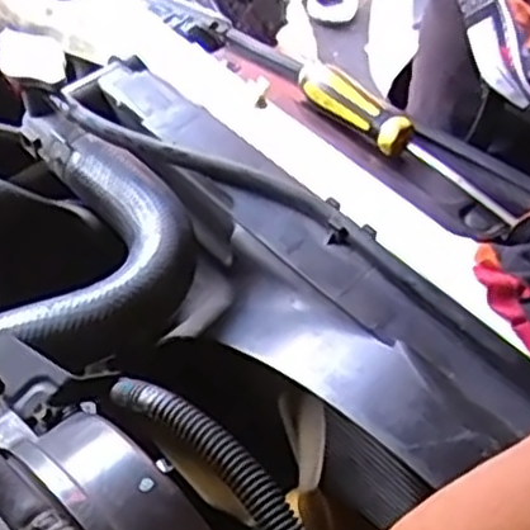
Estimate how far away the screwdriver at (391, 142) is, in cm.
63.5
